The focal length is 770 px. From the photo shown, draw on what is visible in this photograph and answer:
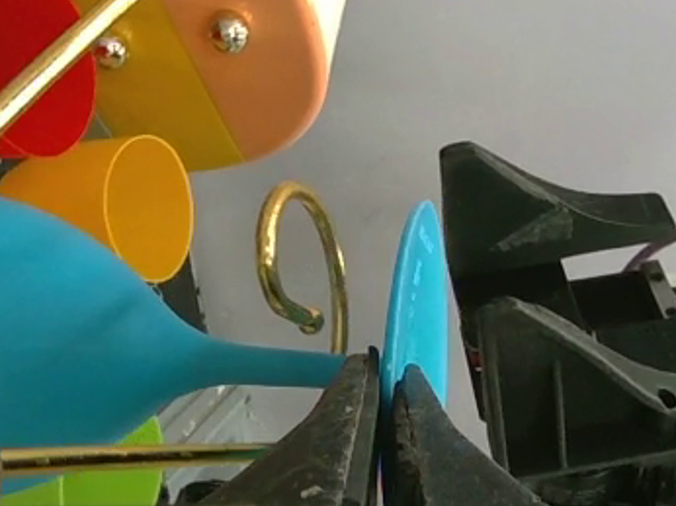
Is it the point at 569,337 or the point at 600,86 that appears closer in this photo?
the point at 569,337

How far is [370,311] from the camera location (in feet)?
2.628

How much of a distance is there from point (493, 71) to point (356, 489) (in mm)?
641

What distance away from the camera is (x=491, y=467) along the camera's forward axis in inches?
3.41

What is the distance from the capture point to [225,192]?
2.631 ft

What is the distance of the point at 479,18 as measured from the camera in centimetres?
66.9

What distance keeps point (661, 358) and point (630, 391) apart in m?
0.048

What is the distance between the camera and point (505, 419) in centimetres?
26.4

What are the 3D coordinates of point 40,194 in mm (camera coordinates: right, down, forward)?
(-150, -30, 399)

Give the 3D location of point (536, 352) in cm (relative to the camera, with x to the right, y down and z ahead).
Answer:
(6.5, 3.2, 24.4)

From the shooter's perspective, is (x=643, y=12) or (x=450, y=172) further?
(x=643, y=12)

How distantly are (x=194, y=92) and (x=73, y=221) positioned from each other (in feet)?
0.391

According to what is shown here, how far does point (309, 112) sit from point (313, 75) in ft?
0.095

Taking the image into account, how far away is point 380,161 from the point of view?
0.744 metres

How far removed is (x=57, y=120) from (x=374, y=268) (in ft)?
1.484

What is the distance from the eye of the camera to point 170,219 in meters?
0.456

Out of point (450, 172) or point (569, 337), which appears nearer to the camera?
point (569, 337)

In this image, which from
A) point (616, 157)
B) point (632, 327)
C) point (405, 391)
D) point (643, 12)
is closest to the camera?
point (405, 391)

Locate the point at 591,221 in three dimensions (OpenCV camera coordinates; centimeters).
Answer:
(10.5, -1.3, 31.0)

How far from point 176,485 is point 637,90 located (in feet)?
1.705

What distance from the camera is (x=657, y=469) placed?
343 mm

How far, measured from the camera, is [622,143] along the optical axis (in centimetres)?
65.8

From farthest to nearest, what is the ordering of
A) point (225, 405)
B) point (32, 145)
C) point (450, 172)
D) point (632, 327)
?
point (225, 405) > point (32, 145) > point (632, 327) > point (450, 172)
